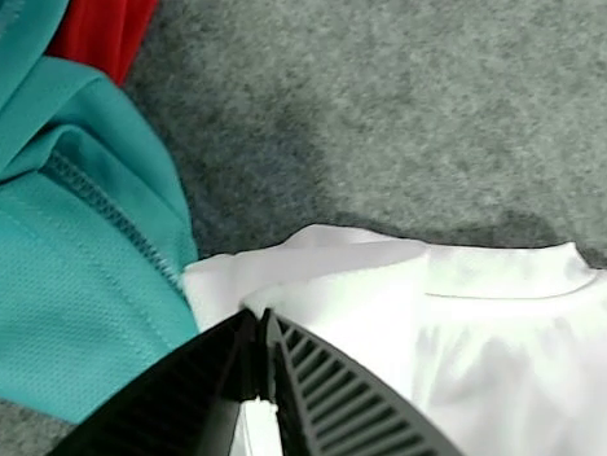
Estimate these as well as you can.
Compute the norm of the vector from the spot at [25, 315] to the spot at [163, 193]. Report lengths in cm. roughly 4.6 cm
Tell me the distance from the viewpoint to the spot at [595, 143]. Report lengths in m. roughly 0.240 m
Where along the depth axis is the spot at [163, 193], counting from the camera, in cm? roughly 15.8 cm
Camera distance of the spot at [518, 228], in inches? roughly 8.8 in
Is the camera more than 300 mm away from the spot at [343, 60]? nope
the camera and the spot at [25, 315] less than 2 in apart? nope
